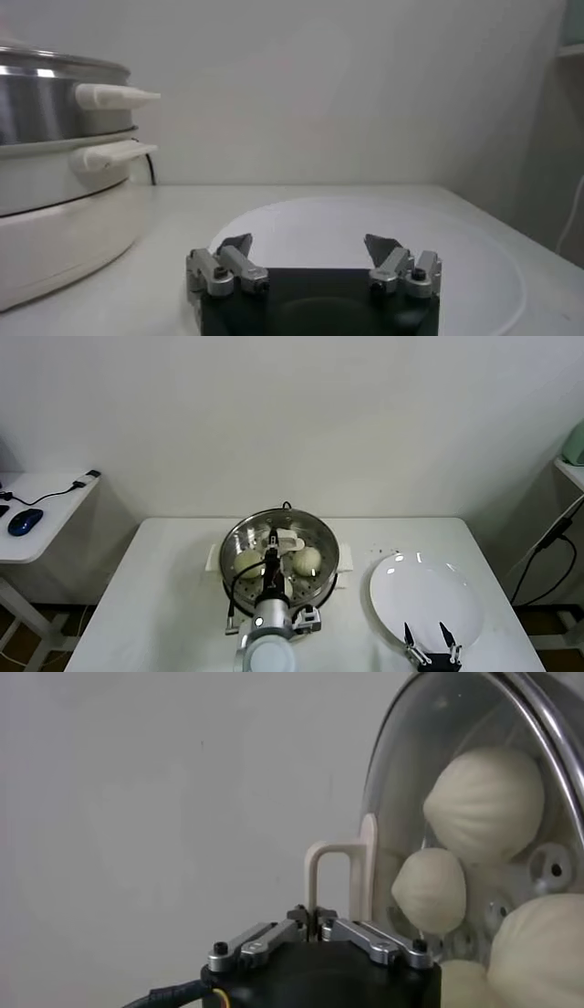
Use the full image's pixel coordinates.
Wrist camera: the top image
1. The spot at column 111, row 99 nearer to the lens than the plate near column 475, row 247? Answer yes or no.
Yes.
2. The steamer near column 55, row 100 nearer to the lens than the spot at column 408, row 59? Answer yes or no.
Yes.
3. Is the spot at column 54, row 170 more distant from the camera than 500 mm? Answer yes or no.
No.
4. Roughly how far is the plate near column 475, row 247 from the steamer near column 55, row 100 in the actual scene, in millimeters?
459
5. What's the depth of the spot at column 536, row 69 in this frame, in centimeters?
62.4
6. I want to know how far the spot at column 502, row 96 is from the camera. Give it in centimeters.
63.6
